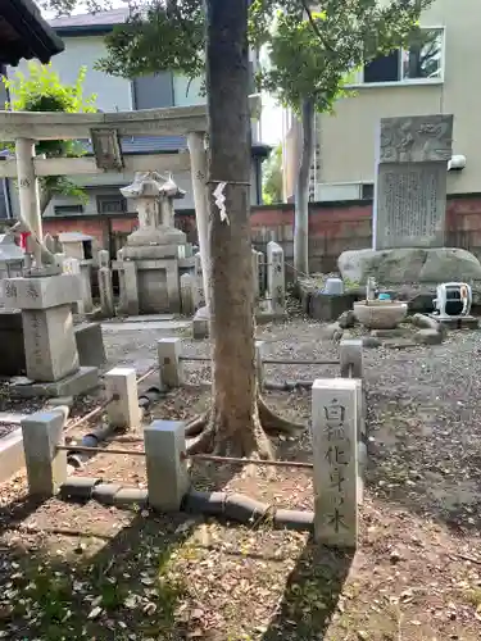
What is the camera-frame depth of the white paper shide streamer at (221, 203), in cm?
375.6
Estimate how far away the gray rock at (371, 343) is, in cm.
791.4
